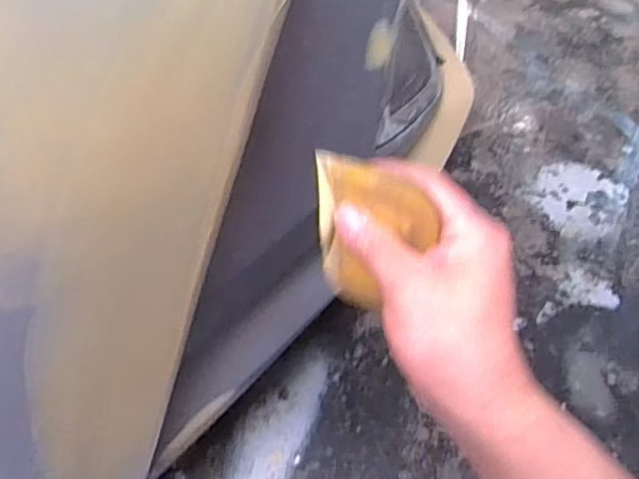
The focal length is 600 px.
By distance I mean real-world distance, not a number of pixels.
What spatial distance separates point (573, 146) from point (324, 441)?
0.561 m

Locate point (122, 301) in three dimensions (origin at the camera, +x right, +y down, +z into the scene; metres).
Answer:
(-0.091, 0.027, 0.301)

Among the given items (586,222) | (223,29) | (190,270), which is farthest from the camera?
(586,222)

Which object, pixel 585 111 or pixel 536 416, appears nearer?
pixel 536 416

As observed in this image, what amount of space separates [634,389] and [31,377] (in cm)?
64.1

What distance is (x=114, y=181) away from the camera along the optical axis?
9.71 inches

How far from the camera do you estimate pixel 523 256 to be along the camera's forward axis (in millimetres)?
788

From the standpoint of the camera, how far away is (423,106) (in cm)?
55.1

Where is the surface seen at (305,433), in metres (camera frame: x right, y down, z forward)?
(-0.012, 0.217, 0.712)

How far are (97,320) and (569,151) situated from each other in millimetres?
775

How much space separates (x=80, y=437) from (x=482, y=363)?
232 millimetres

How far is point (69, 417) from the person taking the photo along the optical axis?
34.0 cm

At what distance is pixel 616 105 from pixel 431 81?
0.492m

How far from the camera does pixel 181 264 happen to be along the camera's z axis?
30.9 centimetres

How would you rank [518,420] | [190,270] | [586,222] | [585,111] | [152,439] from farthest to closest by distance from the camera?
1. [585,111]
2. [586,222]
3. [152,439]
4. [190,270]
5. [518,420]

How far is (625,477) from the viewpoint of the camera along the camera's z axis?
284 millimetres

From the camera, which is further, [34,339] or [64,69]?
[34,339]

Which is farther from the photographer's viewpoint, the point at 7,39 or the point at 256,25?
the point at 256,25

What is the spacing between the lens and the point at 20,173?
0.216m

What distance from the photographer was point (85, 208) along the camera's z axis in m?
0.245

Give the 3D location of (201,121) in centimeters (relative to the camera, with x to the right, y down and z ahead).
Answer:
(-4.8, -5.0, 25.4)

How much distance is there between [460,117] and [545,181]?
283mm

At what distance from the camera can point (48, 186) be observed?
22.6 cm
